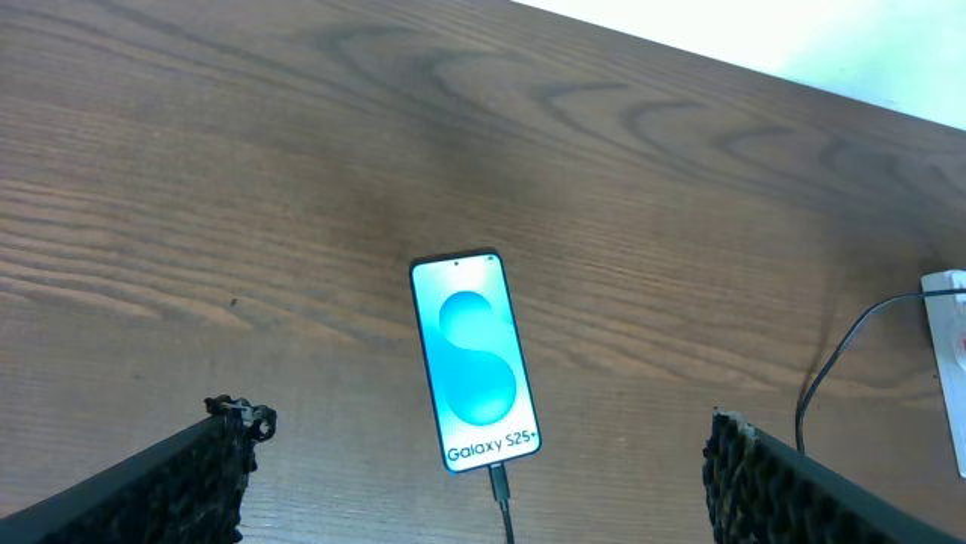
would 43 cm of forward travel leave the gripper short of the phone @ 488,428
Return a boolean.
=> False
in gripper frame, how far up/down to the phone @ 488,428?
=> Down: 19.2 cm
